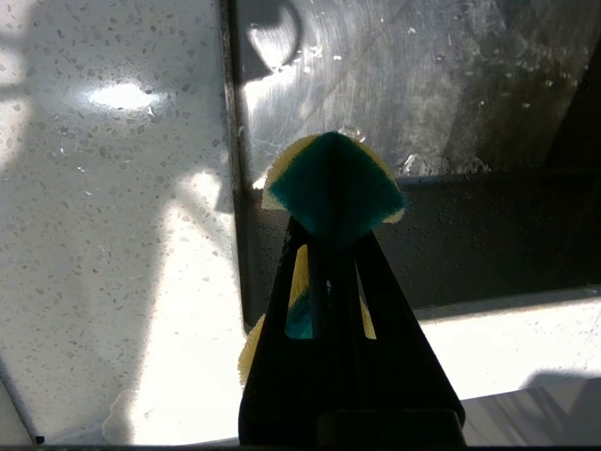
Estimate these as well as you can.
What's the camera's distance to the sponge near (331, 188) (cm)? A rough figure will do. Format: JSON
=> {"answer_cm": 11}
Of pixel (399, 232) and pixel (312, 249), which sits deeper in the scene? Format: JSON
=> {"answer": "pixel (399, 232)"}
How far away does pixel (593, 32) sit from the point where this was shot (cm)? A rough figure will do. Format: JSON
=> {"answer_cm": 45}
How far from the camera would you say pixel (13, 196) is (cm)? A rough figure will do. Format: JSON
=> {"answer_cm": 20}
How far into the scene is pixel (99, 199), counting from the camera (cm)? A rough figure will do. Format: JSON
=> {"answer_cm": 21}
Where along the depth axis is pixel (41, 404), counting from the camera (cm)? A rough figure will do. Format: JSON
=> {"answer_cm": 27}
Can you tell if pixel (215, 39) is more than 10 cm away from the camera? Format: JSON
=> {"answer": true}
